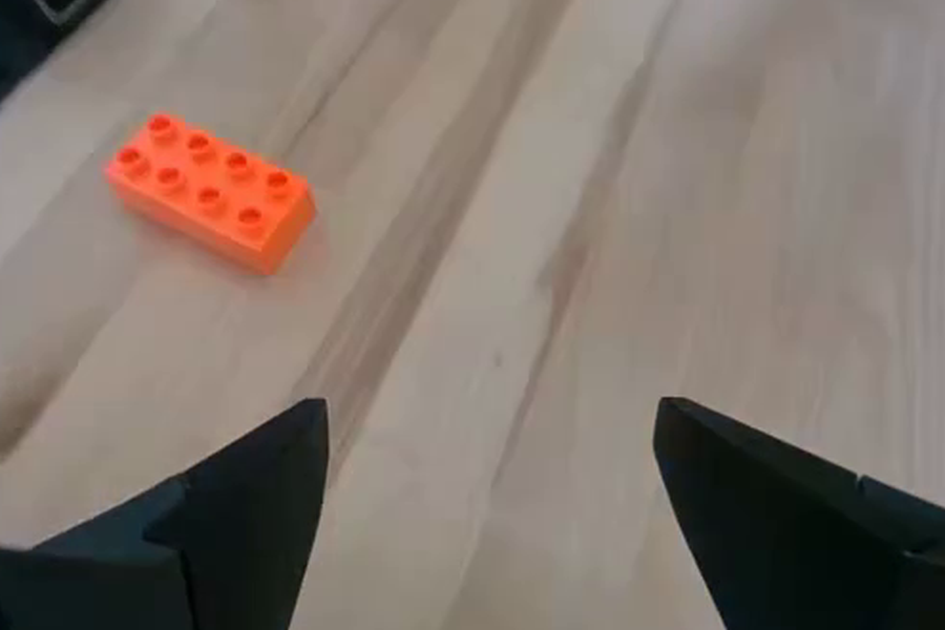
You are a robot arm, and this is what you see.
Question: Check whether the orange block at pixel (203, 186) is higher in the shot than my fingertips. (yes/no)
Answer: Yes.

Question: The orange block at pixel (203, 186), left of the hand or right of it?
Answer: The orange block at pixel (203, 186)? left.

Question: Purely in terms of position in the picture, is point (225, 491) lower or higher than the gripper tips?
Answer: Point (225, 491) is lower in the picture.

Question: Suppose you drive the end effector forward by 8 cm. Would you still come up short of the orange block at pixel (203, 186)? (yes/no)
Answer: yes

